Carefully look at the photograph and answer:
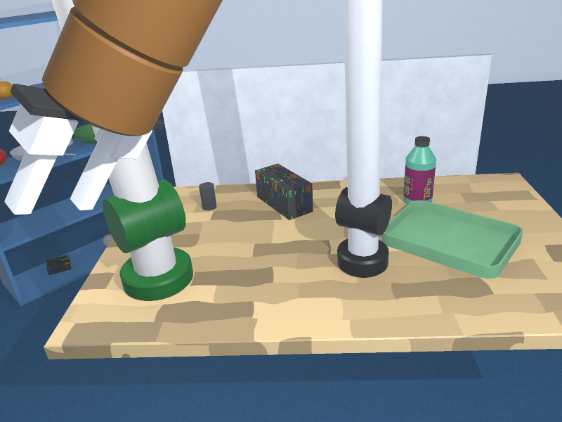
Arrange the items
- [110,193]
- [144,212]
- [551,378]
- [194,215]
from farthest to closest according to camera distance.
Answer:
[110,193] > [551,378] > [194,215] > [144,212]

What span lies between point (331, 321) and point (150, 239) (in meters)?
0.320

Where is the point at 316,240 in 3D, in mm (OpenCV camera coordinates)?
(71, 60, 979)

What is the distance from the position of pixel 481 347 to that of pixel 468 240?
26.1 centimetres

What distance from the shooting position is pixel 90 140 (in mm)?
1870

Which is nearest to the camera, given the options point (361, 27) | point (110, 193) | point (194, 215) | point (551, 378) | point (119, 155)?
point (119, 155)

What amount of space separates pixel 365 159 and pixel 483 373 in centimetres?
97.8

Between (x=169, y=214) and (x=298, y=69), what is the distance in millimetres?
759

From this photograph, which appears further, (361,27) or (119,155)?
(361,27)

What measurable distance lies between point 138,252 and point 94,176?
514 mm

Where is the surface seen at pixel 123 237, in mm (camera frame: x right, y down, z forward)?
(-252, 42, 785)

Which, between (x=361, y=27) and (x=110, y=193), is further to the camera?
(x=110, y=193)

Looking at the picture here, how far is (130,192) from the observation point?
0.779 meters

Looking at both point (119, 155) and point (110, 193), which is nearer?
point (119, 155)

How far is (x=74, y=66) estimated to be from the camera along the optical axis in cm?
25.9

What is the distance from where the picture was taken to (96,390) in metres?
1.461

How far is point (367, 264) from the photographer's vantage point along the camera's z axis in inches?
33.27

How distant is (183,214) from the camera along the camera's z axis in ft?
2.691

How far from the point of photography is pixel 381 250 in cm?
87.2

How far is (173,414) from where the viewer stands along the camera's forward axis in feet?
4.490

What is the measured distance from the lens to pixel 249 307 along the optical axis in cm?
81.1

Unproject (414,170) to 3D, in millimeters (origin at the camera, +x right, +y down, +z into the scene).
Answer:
(283, -85, 1036)

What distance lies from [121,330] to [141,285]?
81mm
